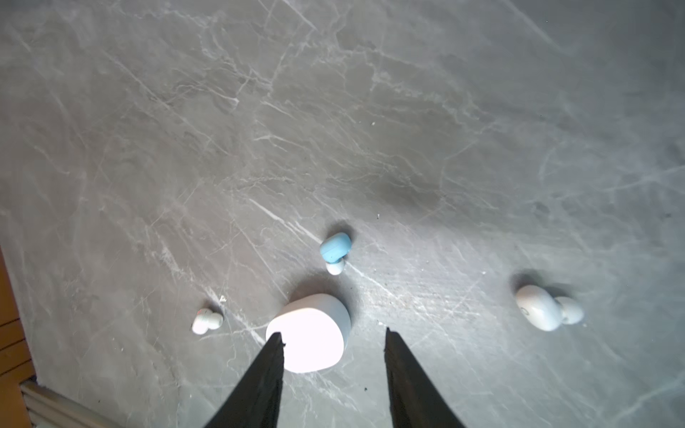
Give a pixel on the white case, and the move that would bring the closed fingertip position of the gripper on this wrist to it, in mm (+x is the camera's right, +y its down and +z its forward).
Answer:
[314, 325], offset (-13, 18, 56)

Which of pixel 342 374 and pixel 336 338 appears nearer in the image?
pixel 336 338

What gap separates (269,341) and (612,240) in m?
0.163

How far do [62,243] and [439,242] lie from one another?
0.407 metres

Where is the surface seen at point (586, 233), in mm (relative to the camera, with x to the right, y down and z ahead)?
(124, 11, 118)

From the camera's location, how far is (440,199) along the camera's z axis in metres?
0.138

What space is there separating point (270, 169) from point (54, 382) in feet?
1.626

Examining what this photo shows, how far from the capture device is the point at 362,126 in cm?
14.5

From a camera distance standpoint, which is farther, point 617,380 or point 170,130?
point 170,130

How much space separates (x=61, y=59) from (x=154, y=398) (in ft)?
1.118

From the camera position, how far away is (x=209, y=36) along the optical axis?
0.557ft

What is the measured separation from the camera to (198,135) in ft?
0.616

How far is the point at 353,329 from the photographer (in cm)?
17.1

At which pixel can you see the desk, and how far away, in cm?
[334,111], 14.9 cm

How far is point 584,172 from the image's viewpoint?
115mm

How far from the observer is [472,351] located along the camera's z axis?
14.6 centimetres

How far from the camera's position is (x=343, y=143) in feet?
0.495

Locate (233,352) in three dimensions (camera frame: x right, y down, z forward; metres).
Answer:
(-0.092, 0.121, 0.217)

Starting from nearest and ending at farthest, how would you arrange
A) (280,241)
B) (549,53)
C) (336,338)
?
(549,53), (336,338), (280,241)
